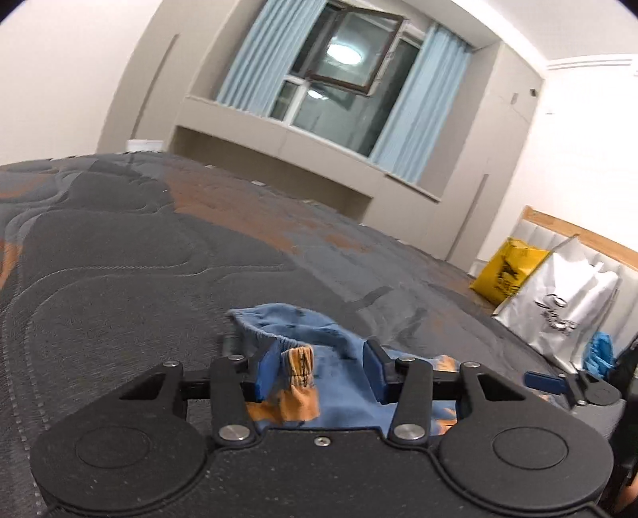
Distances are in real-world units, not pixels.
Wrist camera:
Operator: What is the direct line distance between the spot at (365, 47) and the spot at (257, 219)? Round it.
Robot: 8 feet
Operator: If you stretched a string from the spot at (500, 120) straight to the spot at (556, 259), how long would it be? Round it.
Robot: 6 feet
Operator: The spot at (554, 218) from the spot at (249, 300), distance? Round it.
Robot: 6 feet
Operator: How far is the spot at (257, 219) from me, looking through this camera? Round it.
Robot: 2 feet
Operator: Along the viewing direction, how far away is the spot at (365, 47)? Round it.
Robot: 7 feet
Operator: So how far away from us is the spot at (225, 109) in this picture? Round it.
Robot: 5 feet
